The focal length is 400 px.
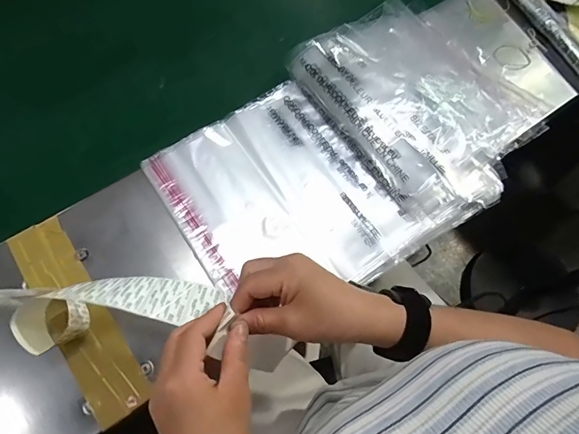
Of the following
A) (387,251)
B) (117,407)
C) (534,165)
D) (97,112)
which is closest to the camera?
(117,407)

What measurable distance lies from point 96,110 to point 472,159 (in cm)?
50.6

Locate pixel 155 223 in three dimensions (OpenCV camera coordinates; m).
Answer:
(-0.157, 0.007, 0.464)

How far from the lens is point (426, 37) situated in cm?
57.5

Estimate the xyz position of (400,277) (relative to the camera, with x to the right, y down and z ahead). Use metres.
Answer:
(0.176, 0.097, 0.624)

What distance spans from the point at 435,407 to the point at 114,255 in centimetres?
38.2

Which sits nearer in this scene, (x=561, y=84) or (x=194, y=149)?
(x=194, y=149)

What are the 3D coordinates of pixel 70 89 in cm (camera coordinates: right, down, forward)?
(-29.9, -17.4, 54.5)

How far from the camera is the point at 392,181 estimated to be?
0.481m

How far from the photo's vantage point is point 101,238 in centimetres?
46.7

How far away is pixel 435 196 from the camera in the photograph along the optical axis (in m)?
0.469

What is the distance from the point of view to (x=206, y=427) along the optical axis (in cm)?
25.9

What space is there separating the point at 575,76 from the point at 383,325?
527mm

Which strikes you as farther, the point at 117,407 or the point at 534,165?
the point at 534,165

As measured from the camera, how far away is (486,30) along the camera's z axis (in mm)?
599

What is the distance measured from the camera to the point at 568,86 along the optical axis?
0.576 metres

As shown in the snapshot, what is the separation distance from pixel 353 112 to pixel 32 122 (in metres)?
0.420

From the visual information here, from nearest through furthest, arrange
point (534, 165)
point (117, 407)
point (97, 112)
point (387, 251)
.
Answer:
point (117, 407)
point (387, 251)
point (97, 112)
point (534, 165)

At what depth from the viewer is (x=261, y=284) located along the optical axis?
310 millimetres

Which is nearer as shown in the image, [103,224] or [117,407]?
[117,407]

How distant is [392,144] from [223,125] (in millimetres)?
215

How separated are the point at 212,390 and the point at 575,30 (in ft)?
2.310

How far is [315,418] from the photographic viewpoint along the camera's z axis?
437 millimetres
